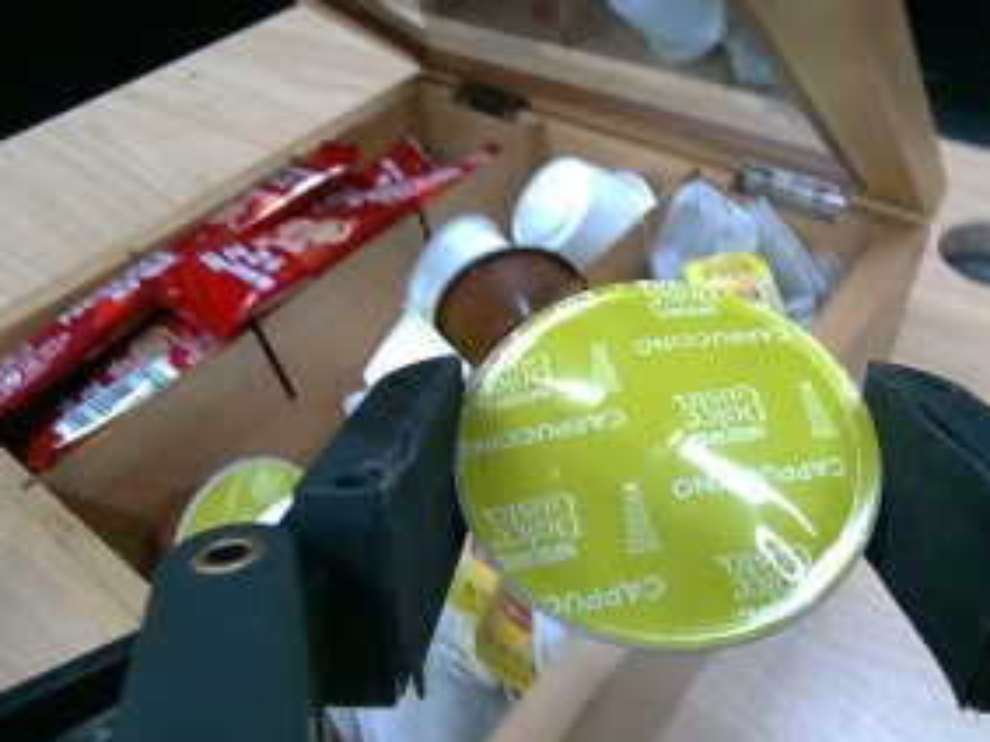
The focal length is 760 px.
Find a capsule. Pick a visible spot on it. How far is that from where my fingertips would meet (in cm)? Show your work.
Where the fingertips would meet: at (660, 436), depth ≈ 11.2 cm
Capsule: at (666, 463), depth ≈ 8.8 cm
Forward = object depth − fingertip depth = 8.8 − 11.2 = -2.4 cm
Right of the fingertips ≈ -0.1 cm
Down from the fingertips ≈ 0.2 cm
Straight-line distance = √(forward² + right² + down²) = √((-2.4)² + (-0.1)² + 0.2²) = 2.4 cm
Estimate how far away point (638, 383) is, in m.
0.09
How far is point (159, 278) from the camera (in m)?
0.24
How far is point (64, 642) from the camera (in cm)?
24.2
